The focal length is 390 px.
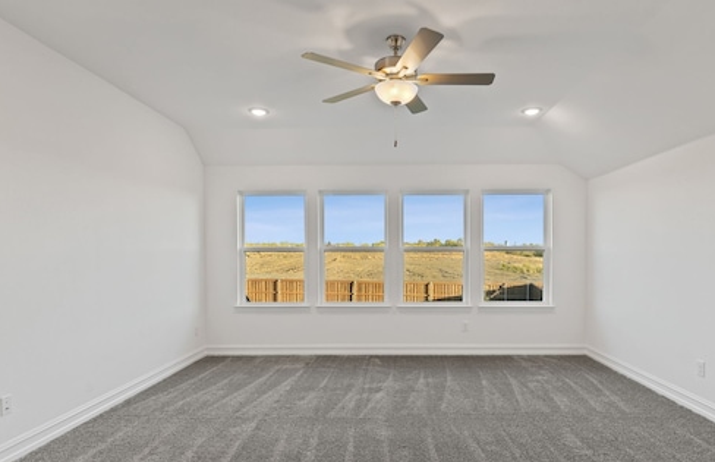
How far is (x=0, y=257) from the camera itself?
97.0 inches

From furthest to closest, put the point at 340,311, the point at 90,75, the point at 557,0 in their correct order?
the point at 340,311
the point at 90,75
the point at 557,0

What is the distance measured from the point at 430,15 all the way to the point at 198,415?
321 cm

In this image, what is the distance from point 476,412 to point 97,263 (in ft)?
10.5

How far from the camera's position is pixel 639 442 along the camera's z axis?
7.55 feet

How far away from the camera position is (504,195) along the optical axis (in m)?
4.77

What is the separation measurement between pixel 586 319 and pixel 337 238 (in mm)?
3267

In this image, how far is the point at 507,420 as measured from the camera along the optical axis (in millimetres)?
2726

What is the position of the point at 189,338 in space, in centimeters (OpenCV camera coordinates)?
(-188, 124, 454)

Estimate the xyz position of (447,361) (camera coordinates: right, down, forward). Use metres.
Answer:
(1.07, 1.53, 4.32)

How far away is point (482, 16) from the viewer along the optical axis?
2255 mm

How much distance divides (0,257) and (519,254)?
4.70 m

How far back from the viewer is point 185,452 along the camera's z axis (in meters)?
2.45

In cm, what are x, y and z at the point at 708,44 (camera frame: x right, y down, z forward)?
(204, -108, 212)

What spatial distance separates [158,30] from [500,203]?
151 inches

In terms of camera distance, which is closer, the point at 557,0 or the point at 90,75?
the point at 557,0

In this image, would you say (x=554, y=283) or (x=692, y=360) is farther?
(x=554, y=283)

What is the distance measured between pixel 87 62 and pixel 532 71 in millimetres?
3238

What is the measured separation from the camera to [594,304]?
432 cm

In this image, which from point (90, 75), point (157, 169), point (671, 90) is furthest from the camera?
point (157, 169)

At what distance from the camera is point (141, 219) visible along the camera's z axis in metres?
3.74

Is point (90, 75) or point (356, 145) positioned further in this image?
point (356, 145)

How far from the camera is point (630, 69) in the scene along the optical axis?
264 cm
